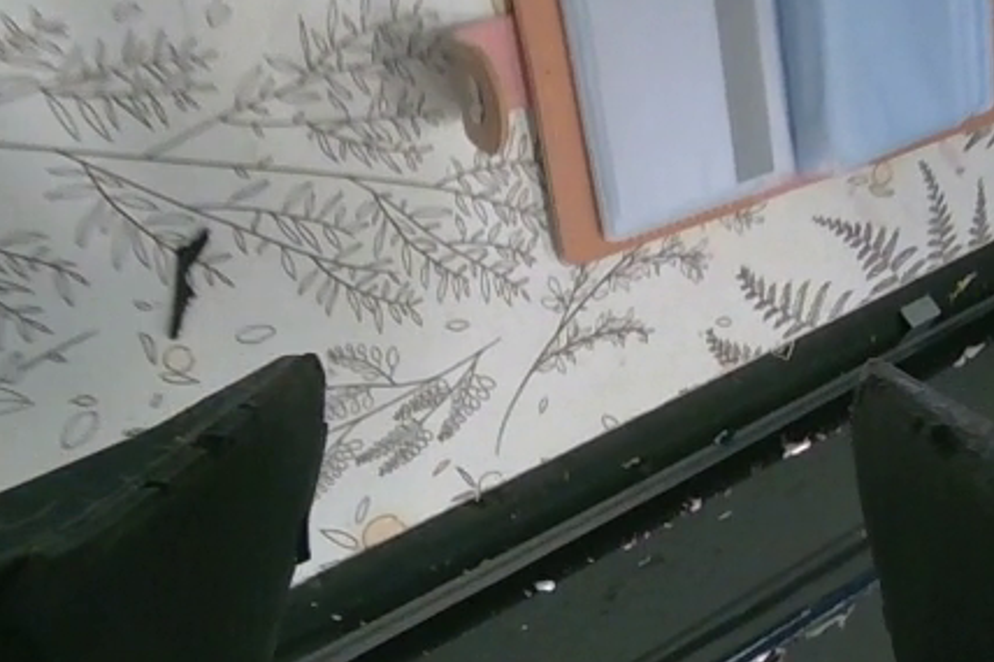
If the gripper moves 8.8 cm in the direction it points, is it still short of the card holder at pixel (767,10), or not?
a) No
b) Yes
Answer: b) Yes
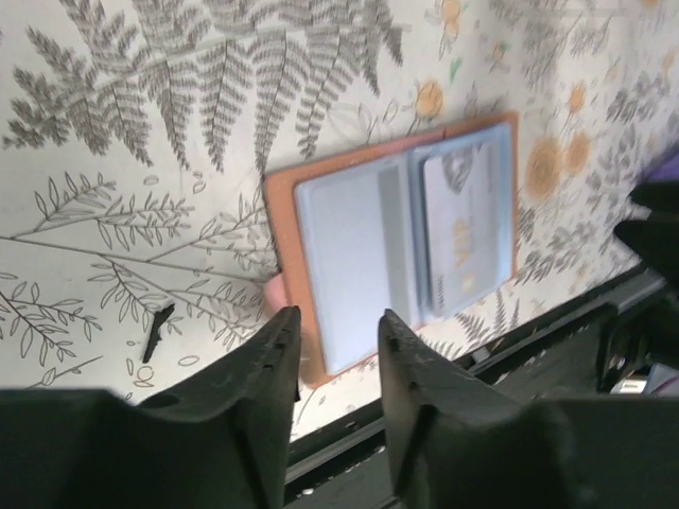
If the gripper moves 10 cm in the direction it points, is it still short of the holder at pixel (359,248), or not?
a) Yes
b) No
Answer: b) No
